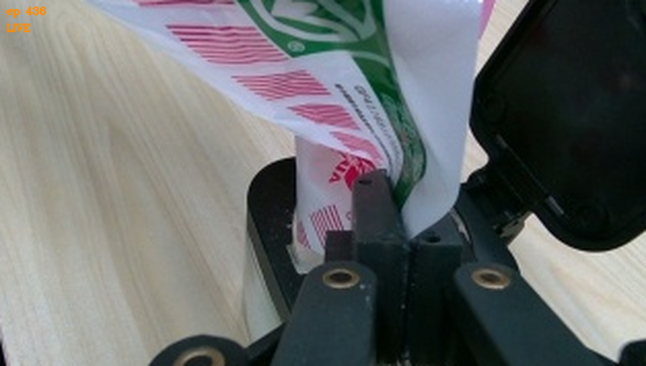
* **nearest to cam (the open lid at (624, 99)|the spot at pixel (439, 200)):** the spot at pixel (439, 200)
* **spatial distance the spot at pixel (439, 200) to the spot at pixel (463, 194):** 7.9 centimeters
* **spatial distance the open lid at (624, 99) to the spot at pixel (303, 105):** 9.0 centimeters
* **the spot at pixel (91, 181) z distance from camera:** 23.1 centimeters
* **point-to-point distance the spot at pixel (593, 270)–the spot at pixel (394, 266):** 22.4 centimeters
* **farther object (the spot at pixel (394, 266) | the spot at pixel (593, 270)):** the spot at pixel (593, 270)
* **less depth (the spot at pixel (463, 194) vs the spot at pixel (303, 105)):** the spot at pixel (303, 105)
